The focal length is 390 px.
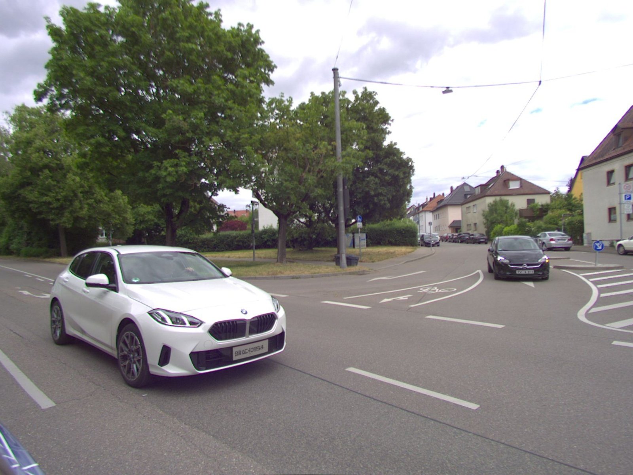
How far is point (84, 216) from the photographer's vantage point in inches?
1318

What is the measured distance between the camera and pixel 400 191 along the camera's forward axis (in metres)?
27.7

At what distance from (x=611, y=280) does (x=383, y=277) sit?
7614 millimetres

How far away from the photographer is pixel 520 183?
57367 mm

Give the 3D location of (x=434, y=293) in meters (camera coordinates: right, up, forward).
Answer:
(3.36, -1.54, 11.24)

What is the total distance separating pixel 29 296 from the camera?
39.3 feet

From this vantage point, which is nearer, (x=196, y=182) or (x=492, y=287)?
(x=492, y=287)

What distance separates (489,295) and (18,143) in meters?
36.4

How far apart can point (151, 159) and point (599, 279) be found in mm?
19258

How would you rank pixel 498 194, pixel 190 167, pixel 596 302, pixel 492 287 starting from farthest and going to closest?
pixel 498 194 → pixel 190 167 → pixel 492 287 → pixel 596 302

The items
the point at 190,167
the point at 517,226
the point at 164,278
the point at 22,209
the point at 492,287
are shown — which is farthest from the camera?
the point at 517,226

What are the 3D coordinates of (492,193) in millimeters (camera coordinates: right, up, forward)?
(25327, 6192, 57224)

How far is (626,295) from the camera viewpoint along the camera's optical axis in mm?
9834

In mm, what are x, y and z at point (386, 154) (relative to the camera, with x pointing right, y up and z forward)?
(4696, 5374, 26456)

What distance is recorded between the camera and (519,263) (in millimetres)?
13242

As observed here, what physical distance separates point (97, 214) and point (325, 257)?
2140cm

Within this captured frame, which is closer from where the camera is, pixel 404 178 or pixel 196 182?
pixel 196 182

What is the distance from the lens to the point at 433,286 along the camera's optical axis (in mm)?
12584

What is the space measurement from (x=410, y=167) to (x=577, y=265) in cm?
1233

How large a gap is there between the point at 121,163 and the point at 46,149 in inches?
528

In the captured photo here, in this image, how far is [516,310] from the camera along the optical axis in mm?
8283

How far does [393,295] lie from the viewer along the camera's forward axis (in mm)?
10963

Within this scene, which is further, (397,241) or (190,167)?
(397,241)
